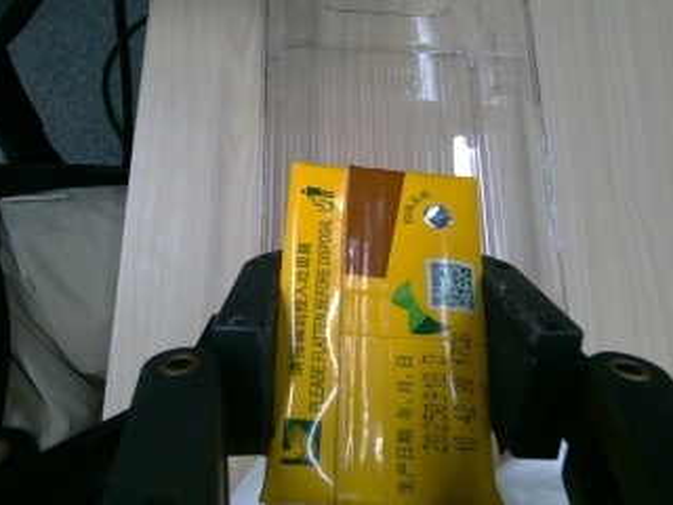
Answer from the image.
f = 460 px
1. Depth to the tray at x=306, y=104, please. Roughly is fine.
Approximately 0.33m.
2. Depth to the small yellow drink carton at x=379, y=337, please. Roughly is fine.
Approximately 0.07m.
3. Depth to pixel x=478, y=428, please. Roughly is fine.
Approximately 0.07m.
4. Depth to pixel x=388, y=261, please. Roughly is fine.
Approximately 0.08m.
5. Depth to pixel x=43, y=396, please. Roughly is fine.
Approximately 0.35m.
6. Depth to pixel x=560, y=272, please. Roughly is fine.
Approximately 0.32m.
